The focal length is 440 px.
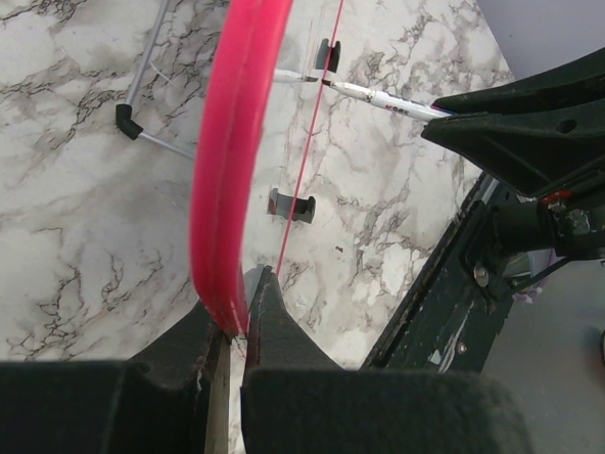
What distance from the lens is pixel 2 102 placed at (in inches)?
9.79

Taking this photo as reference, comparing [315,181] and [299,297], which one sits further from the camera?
[315,181]

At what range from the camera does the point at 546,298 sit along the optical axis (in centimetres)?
66.3

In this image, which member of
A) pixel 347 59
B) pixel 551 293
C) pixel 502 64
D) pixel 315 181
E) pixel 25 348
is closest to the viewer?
pixel 25 348

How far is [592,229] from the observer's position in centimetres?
48.8

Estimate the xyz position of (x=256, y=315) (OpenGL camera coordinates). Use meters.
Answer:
(-0.011, -0.021, -0.102)

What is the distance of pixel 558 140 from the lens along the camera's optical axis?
0.25 meters

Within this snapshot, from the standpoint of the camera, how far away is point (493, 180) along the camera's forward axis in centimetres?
62.5

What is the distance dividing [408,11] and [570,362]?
547 millimetres

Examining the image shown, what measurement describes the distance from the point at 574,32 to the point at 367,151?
17.91 inches

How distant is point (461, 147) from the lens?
28.4 centimetres

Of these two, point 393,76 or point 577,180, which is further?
point 393,76

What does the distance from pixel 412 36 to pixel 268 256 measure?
37.0 cm

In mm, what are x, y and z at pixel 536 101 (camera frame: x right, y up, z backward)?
(131, 70, -259)

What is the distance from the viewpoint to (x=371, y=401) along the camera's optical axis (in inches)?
1.29

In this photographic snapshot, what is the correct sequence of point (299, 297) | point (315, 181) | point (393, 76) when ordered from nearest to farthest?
point (299, 297) → point (315, 181) → point (393, 76)

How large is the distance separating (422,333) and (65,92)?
39.1cm

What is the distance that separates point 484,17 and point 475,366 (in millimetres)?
543

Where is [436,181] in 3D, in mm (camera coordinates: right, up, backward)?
(157, 54, -538)

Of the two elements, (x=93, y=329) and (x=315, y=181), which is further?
(x=315, y=181)

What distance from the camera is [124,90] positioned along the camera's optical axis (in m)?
0.30

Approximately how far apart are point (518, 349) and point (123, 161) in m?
0.54

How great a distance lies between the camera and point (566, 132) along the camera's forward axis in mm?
240
